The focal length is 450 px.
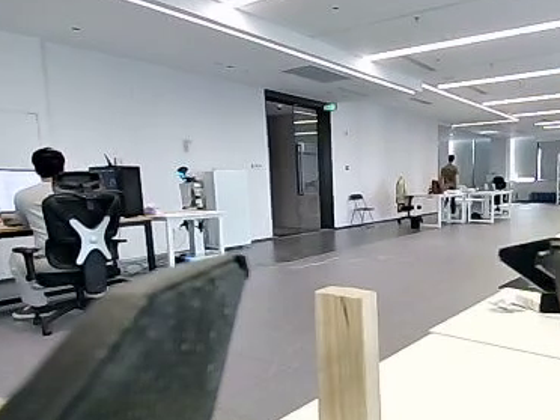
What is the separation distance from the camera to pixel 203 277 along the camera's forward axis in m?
0.082

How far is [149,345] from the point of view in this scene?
0.064m

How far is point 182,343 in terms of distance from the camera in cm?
7.2

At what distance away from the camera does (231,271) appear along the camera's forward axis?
3.65 inches

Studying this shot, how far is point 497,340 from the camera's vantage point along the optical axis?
0.676 metres

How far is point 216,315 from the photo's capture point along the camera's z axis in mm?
84

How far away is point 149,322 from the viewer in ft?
0.215

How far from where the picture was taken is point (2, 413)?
0.052m

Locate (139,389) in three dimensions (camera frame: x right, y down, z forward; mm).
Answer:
(-17, 23, 60)

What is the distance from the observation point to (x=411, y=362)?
622mm
